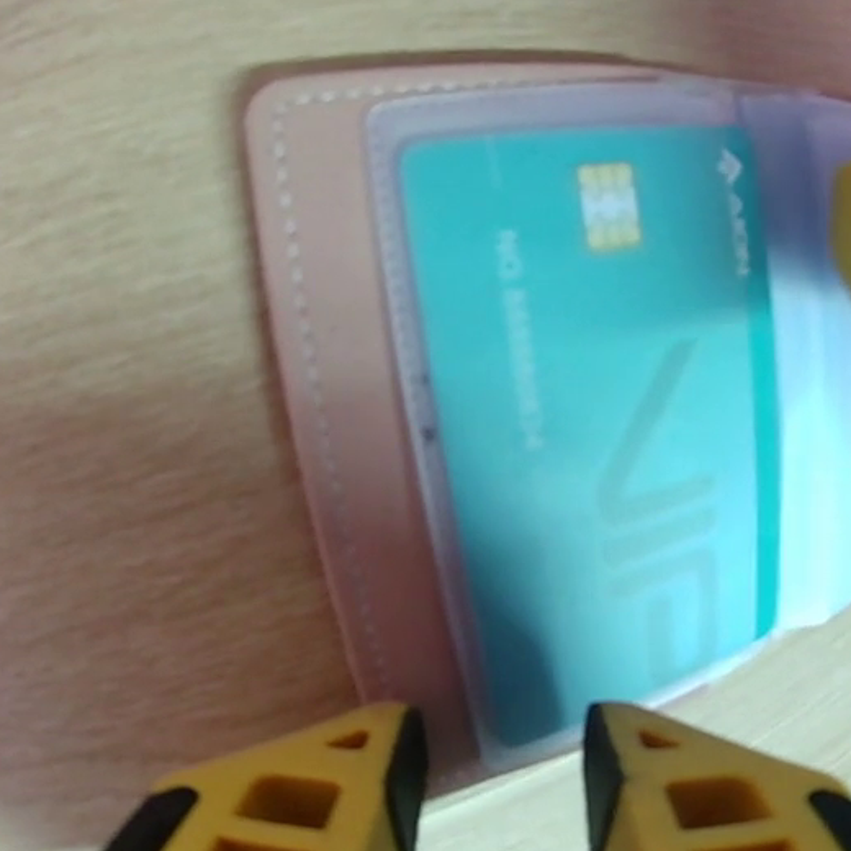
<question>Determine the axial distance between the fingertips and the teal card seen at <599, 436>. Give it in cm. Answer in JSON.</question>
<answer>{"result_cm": 2.4}</answer>
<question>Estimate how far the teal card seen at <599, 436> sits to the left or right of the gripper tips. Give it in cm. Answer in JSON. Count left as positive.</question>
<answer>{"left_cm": -1.3}</answer>
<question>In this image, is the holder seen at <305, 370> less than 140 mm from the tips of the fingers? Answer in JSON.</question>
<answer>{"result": true}</answer>
